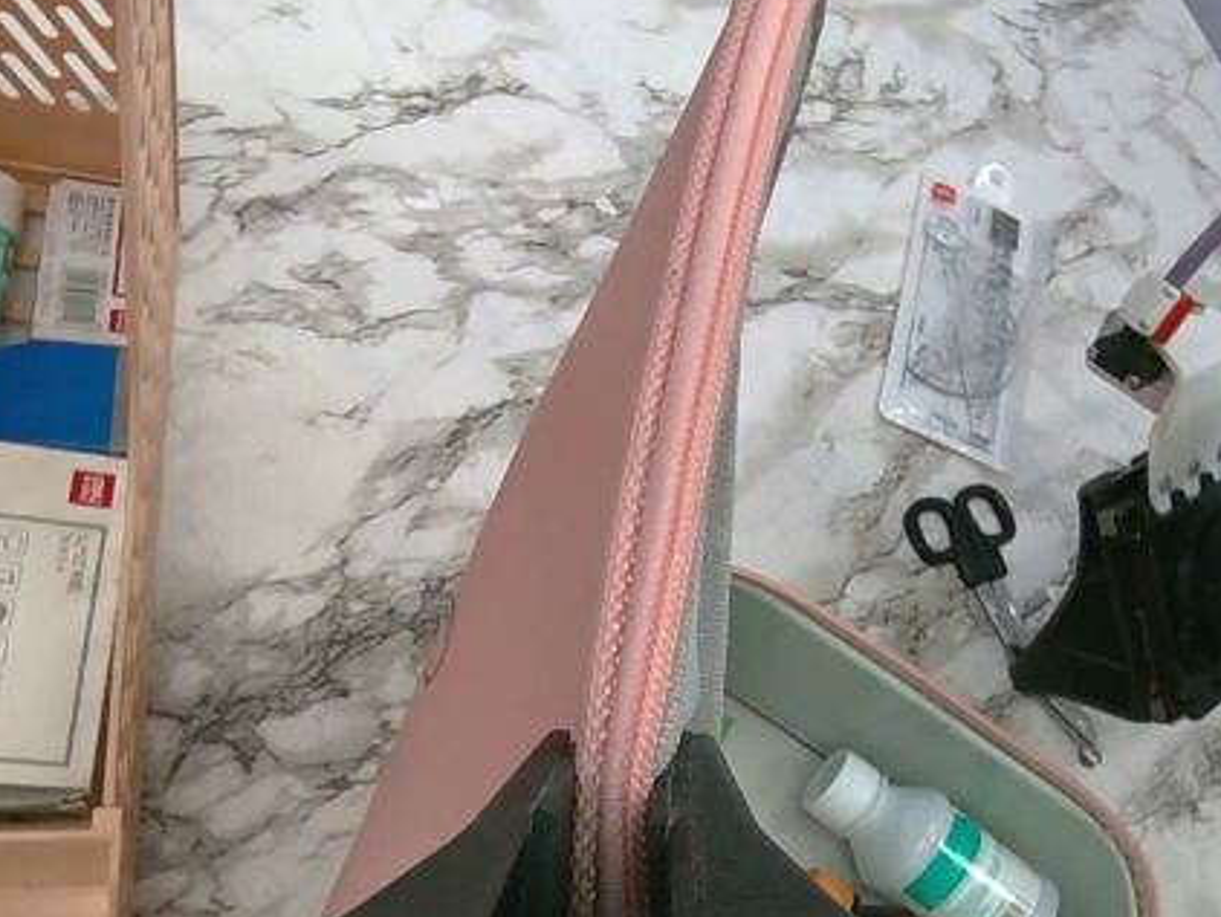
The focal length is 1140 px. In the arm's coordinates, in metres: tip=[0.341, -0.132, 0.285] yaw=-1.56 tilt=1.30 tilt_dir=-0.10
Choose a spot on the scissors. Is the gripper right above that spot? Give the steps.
Scissors: pixel (973, 522)
Going straight down, the gripper lands at: (624, 757)
Error right in the image ≈ 0.261 m
Error up in the image ≈ 0.207 m
Image right, in the arm's axes = (cos(yaw), sin(yaw)) = (cos(-1.56), sin(-1.56)) = (0.011, -1.000)
Image up, in the arm's axes = (-sin(yaw), cos(yaw)) = (1.000, 0.011)
Move = error right × image right + error up × image up = 0.261 × (0.011, -1.000) + 0.207 × (1.000, 0.011) = (0.210, -0.259) m
New position = tip + move = (0.341, -0.132) + (0.210, -0.259) = (0.551, -0.391) m
Distance to move = √(0.210² + (-0.259)²) = 0.333 m
Lined up (within 0.02 m)? 0.333 ≥ 0.02, so no
